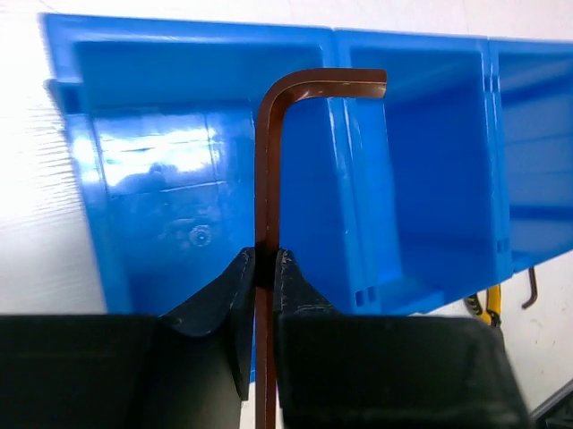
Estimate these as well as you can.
What's the range from the camera to point column 261, row 76? 24.6 cm
Need the farther of point column 286, row 218 and the hex key at column 268, row 170 from the camera. It may not be in the frame, in which case answer NOT_FOUND. point column 286, row 218
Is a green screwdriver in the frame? no
Estimate how far from the lens the bin at column 152, row 161 is. It may not be in the frame, in which case answer NOT_FOUND. 27.0 cm
